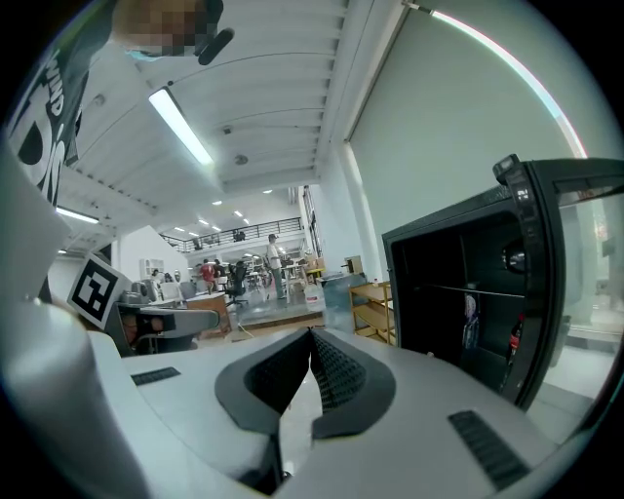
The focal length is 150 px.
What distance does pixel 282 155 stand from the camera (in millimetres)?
2260

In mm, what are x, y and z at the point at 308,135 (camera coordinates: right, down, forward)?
(-47, -1854, 1937)

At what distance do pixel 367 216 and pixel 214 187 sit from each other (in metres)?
2.74

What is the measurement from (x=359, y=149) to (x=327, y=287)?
5.686ft

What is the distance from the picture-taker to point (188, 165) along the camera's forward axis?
1.74 metres

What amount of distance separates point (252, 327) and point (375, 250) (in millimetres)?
2263

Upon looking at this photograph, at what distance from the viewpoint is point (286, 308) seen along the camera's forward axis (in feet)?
8.97

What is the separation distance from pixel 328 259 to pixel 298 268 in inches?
29.82

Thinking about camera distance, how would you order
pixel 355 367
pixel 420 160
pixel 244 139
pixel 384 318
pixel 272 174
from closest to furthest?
pixel 355 367
pixel 420 160
pixel 384 318
pixel 244 139
pixel 272 174

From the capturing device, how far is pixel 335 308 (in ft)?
5.16

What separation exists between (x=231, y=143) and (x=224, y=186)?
1.11 metres

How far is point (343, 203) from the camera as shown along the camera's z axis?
1.96 m

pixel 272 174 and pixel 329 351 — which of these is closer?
pixel 329 351

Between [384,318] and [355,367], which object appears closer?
[355,367]

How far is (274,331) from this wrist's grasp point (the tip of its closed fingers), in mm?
2354

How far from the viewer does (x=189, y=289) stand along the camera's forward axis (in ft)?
9.03

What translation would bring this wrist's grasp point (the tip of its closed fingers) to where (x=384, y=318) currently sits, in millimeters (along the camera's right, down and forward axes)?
(626, 489, 1009)

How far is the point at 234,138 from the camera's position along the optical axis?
1.63 meters

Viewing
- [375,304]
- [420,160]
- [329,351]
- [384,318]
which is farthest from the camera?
[375,304]

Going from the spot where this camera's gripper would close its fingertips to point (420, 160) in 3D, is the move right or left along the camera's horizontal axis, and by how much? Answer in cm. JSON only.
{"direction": "right", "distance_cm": 80.5}

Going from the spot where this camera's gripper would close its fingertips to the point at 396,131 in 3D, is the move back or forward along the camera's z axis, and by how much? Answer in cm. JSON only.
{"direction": "forward", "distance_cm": 82.8}

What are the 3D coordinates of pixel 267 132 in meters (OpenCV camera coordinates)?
(-0.626, -1.744, 1.693)

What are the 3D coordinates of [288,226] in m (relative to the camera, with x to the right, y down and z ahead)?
(-0.809, -0.953, 4.966)

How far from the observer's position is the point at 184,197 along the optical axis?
2.48m

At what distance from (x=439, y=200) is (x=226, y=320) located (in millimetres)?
3387

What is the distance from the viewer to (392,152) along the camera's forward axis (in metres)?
1.07

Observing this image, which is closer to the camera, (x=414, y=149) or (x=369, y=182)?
(x=414, y=149)
